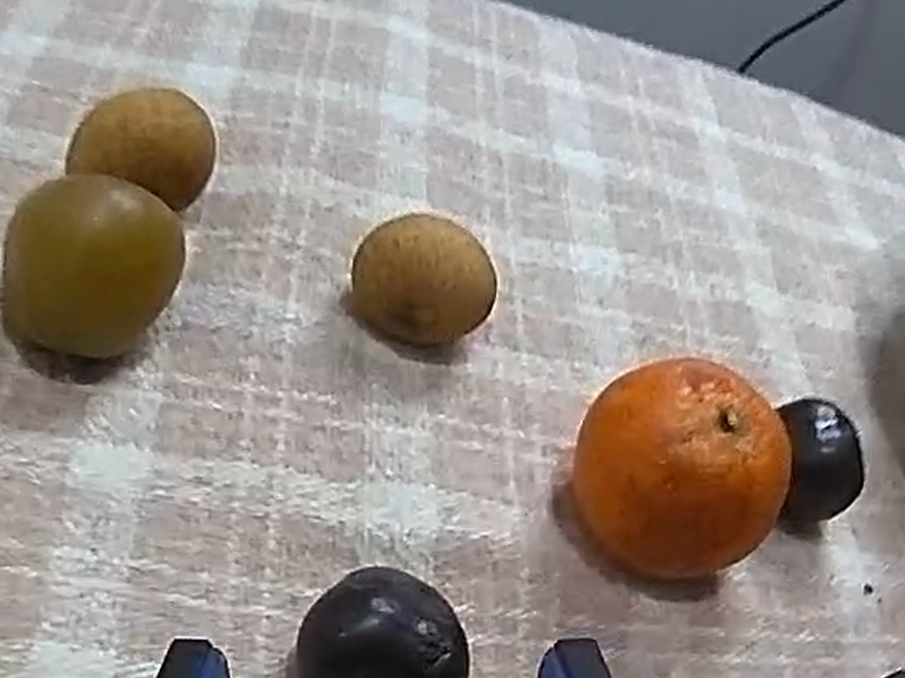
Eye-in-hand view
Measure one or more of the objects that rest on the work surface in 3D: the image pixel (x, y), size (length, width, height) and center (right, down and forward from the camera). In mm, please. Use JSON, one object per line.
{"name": "green round fruit", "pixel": [90, 262], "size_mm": [29, 22, 24], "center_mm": [-61, -11, 159]}

